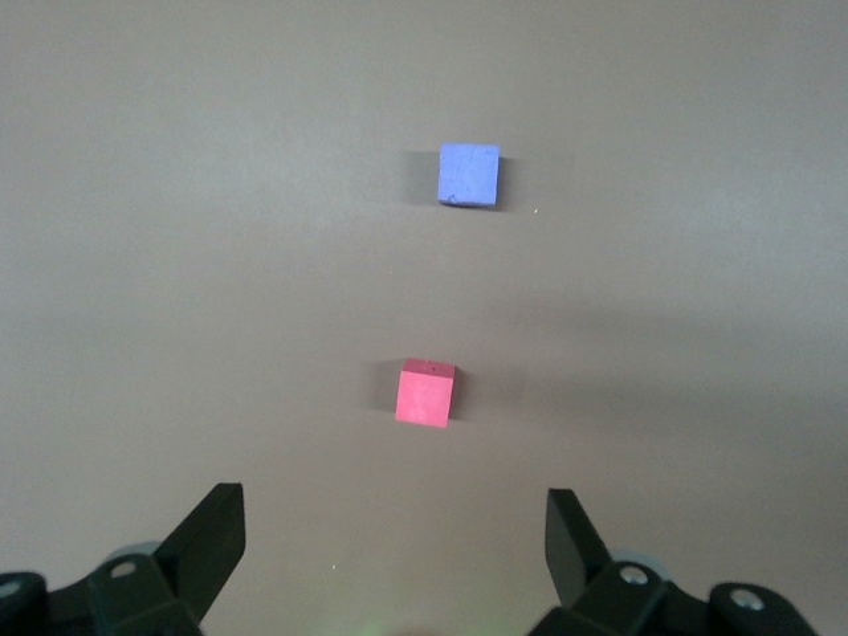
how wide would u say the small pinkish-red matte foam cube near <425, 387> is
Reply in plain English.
From the image, the width of the small pinkish-red matte foam cube near <425, 387> is estimated at 2.2 inches.
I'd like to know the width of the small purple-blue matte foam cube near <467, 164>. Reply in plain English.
The small purple-blue matte foam cube near <467, 164> has a width of 2.3 inches.
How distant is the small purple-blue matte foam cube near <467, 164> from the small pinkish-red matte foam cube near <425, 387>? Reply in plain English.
Taking depth into account, the small pinkish-red matte foam cube near <425, 387> and the small purple-blue matte foam cube near <467, 164> are 9.7 inches apart.
